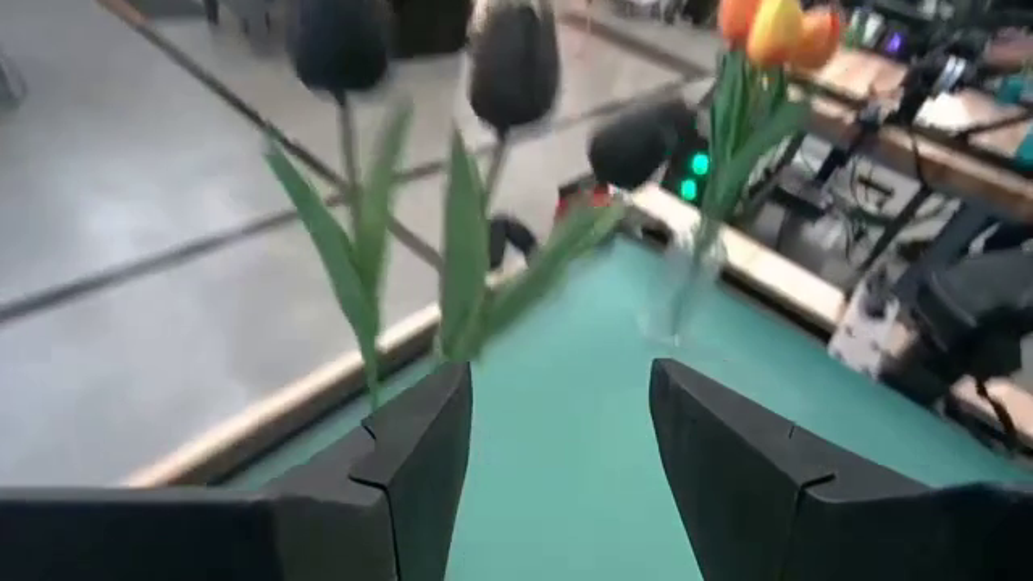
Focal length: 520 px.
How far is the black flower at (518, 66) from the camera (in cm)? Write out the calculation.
Physical size ≈ 3.0 cm
Opposite edges: (473, 66), (559, 66)
Size in pixels = 559 − 473 = 86 px
Distance from the camera = focal length × physical size / size in pixels = 520 × 3.0 / 86 = 18.1 cm
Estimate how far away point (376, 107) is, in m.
2.792
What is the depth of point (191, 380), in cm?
137.4
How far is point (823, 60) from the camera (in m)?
0.347
